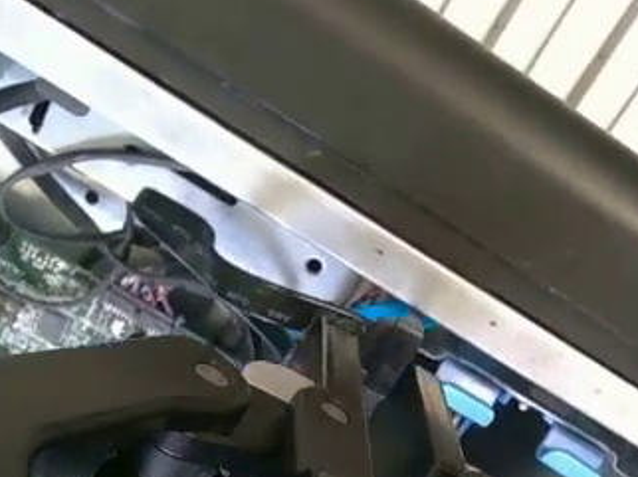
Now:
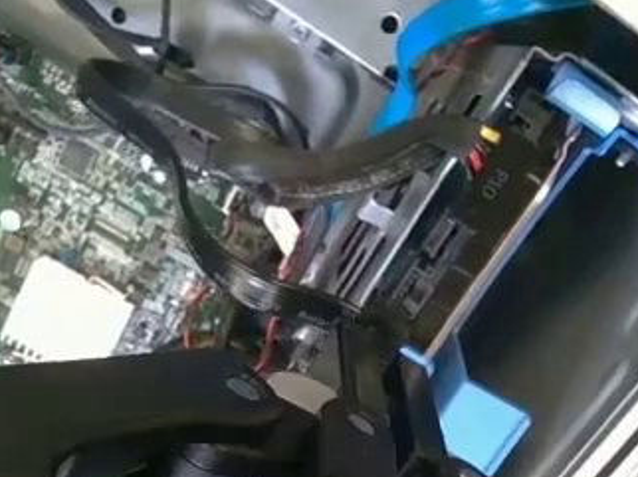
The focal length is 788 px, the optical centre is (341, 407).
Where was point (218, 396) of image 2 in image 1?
on the gripper
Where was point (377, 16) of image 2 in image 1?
[301, 259]
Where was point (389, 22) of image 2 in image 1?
[313, 264]
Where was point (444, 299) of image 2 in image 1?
out of view
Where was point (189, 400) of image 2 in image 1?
on the gripper
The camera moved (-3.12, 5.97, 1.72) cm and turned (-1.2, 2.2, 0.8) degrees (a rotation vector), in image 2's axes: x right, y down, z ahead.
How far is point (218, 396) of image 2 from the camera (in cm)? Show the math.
In image 1: it moves with the camera, so can't triangulate
Depth by eye: about 10.8 cm
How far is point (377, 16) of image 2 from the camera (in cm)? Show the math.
In image 1: (301, 259)
Lens distortion: small
With the camera's turn undone = (301, 259) rotated by (1.2, -2.2, -0.8) degrees = (268, 242)
Parallax in y = 242 - 16 = 226 px
Pixels from centre = 242 - 407 = -165 px
Depth = (focal length * move down - pixels from centre * move ahead) / parallax = (788 * 5.97 - (-165) * 1.72) / 226 = (4704.36 - (-283.8)) / 226 = 4988.16 / 226 = 22.1 cm
